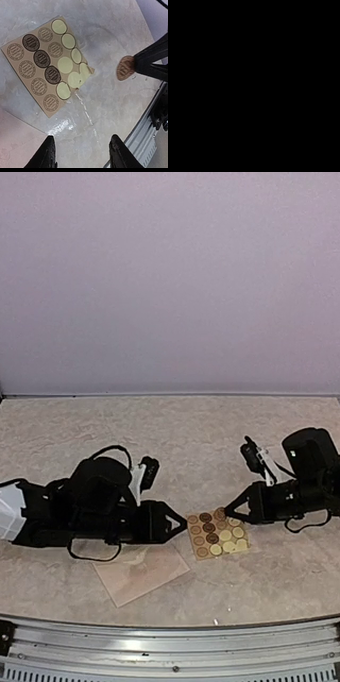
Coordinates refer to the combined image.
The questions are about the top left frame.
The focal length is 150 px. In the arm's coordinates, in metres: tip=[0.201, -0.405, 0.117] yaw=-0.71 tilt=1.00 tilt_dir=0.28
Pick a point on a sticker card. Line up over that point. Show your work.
Sticker card: at (47, 65)
Where the gripper would land: (24, 128)
Gap right in the image ≈ 0.029 m
Gap up in the image ≈ 0.089 m
Image right, in the arm's axes = (cos(yaw), sin(yaw)) = (cos(-0.71), sin(-0.71)) = (0.758, -0.652)
Image up, in the arm's axes = (-sin(yaw), cos(yaw)) = (0.652, 0.758)
Move = gap right · image right + gap up · image up = 0.029 · (0.758, -0.652) + 0.089 · (0.652, 0.758) = (0.080, 0.049) m
Goal = tip + move = (0.201, -0.405) + (0.080, 0.049) = (0.281, -0.356) m
Distance to move = √(0.080² + 0.049²) = 0.094 m
Lined up before moving (within 0.02 m)? 0.094 ≥ 0.02, so no
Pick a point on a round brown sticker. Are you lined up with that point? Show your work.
Round brown sticker: at (125, 68)
Where the gripper would land: (24, 128)
Gap right in the image ≈ 0.050 m
Gap up in the image ≈ 0.059 m
Image right, in the arm's axes = (cos(yaw), sin(yaw)) = (cos(-0.71), sin(-0.71)) = (0.758, -0.652)
Image up, in the arm's axes = (-sin(yaw), cos(yaw)) = (0.652, 0.758)
Move = gap right · image right + gap up · image up = 0.050 · (0.758, -0.652) + 0.059 · (0.652, 0.758) = (0.076, 0.012) m
Goal = tip + move = (0.201, -0.405) + (0.076, 0.012) = (0.277, -0.393) m
Distance to move = √(0.076² + 0.012²) = 0.077 m
Lined up (within 0.02 m)? 0.077 ≥ 0.02, so no
